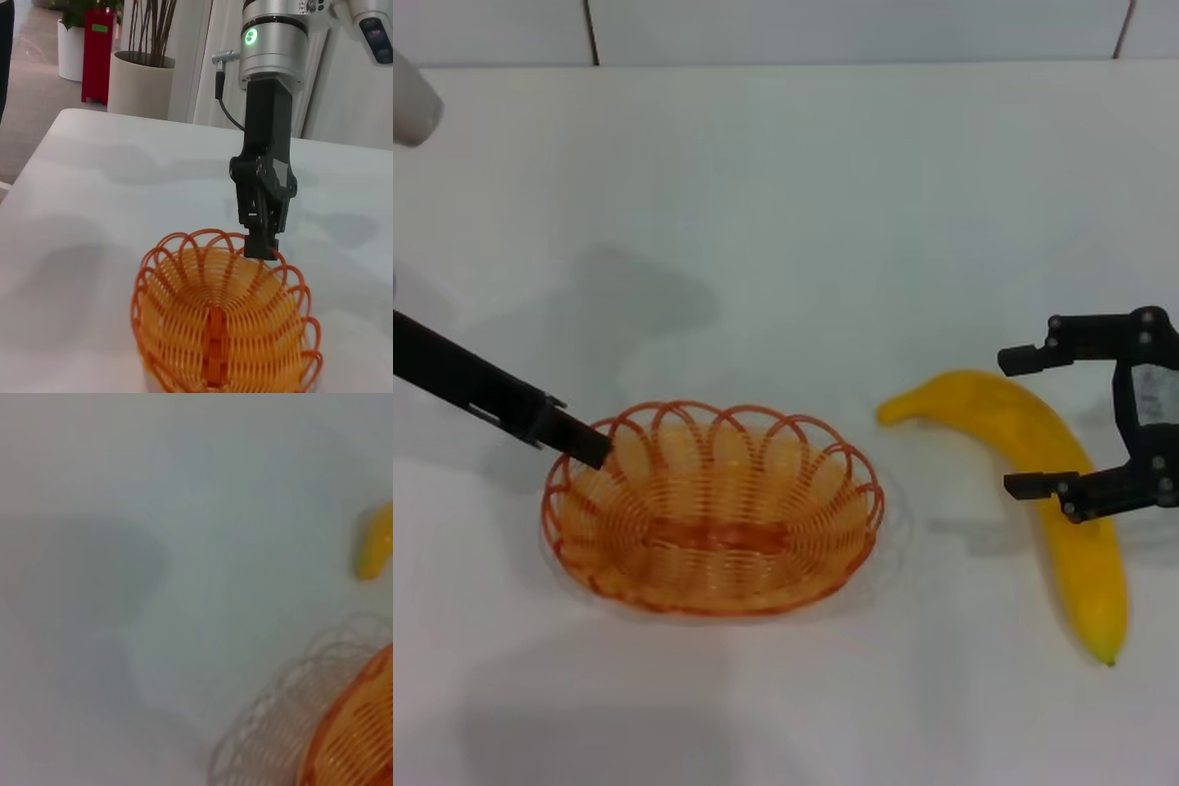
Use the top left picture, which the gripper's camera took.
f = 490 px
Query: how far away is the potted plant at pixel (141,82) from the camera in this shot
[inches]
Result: Roughly 84.1 inches
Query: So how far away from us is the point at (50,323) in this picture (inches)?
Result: Roughly 14.2 inches
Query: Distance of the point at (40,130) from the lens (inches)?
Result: Roughly 104.6 inches
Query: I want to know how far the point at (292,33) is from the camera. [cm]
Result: Roughly 41.0 centimeters
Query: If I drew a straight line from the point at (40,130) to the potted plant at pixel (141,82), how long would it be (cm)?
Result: Roughly 79.5 centimeters
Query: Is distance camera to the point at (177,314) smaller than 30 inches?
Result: Yes
